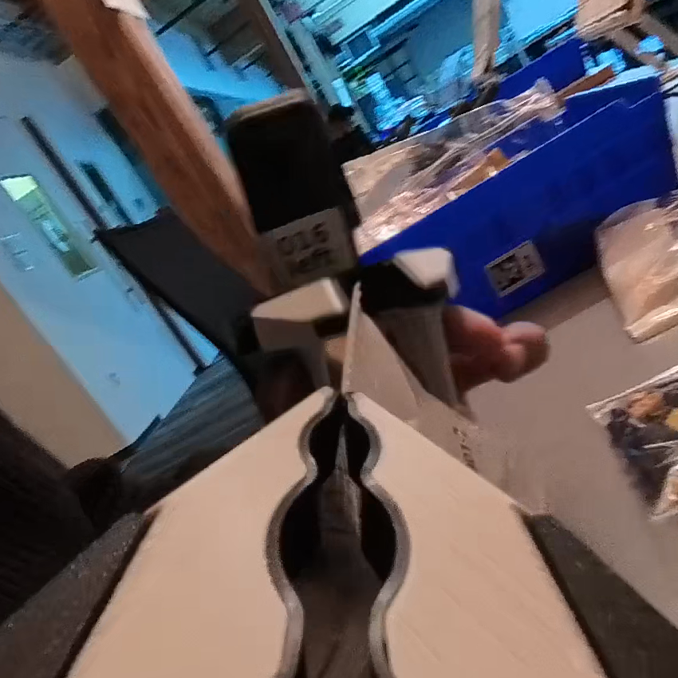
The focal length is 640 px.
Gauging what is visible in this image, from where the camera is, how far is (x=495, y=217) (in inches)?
20.17

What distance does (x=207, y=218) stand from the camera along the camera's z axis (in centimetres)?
205.5

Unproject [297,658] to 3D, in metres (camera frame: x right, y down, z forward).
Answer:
(-0.005, 0.037, 0.069)

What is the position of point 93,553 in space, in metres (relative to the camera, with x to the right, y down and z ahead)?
(-0.034, 0.031, 0.086)

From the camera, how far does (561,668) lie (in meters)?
0.07

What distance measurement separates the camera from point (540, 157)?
0.50 metres

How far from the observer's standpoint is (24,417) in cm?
369.9

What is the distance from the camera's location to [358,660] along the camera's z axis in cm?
25.1

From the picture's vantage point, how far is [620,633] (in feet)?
0.23

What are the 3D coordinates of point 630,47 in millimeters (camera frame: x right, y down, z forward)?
(578, -550, 1394)

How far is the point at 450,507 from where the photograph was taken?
9.5cm

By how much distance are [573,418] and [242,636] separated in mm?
300

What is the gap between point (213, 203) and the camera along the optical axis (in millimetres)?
2034
